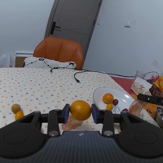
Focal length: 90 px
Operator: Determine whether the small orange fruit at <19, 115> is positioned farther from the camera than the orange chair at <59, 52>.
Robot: no
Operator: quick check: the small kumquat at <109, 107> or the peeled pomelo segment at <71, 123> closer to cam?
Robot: the peeled pomelo segment
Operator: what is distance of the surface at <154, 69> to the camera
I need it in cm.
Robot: 71.5 cm
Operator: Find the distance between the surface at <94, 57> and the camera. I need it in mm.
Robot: 1660 mm
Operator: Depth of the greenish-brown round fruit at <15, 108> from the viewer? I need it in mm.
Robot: 190 mm
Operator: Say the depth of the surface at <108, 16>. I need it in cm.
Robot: 127.8 cm
